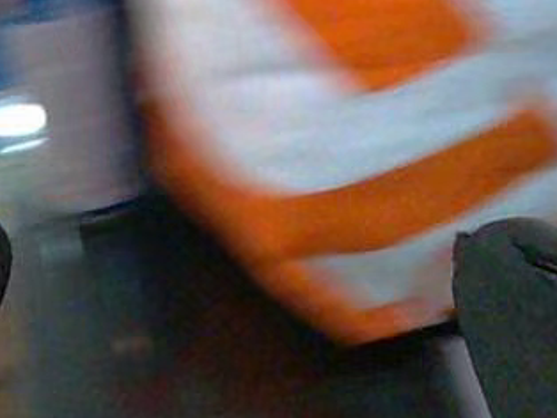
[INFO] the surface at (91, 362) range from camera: 338 mm.
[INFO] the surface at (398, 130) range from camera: 277 mm.
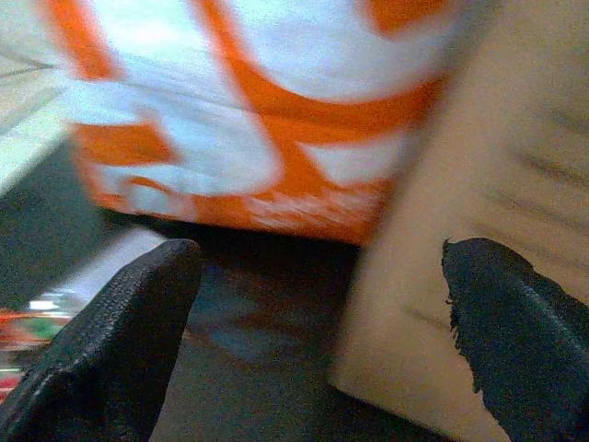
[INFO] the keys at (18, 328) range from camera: 252 mm.
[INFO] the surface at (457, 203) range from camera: 135 mm.
